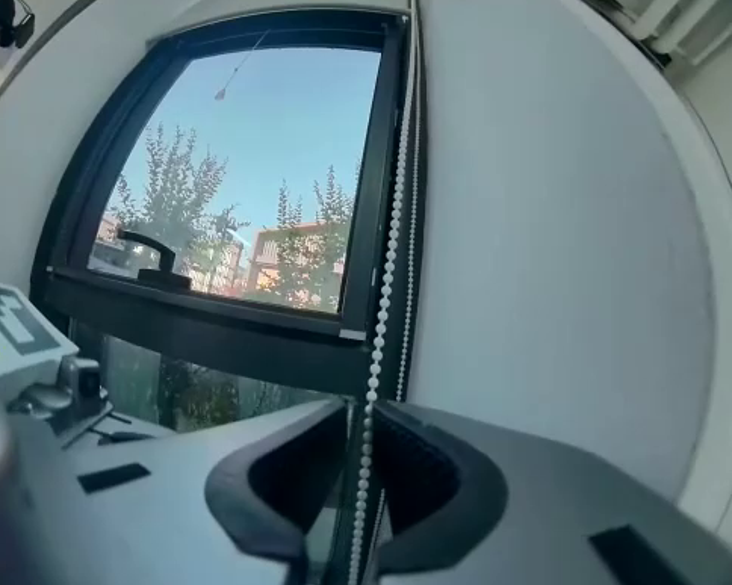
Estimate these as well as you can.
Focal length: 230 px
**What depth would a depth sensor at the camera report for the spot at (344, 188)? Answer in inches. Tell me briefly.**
Roughly 13.3 in from the viewpoint.

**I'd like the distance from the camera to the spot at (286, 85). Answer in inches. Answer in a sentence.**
I'd estimate 13.6 in.

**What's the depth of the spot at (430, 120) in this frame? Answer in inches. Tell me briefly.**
10.8 in.

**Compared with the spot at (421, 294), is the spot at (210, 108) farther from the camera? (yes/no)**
yes

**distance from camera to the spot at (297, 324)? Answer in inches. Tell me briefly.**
Maybe 10.5 in.

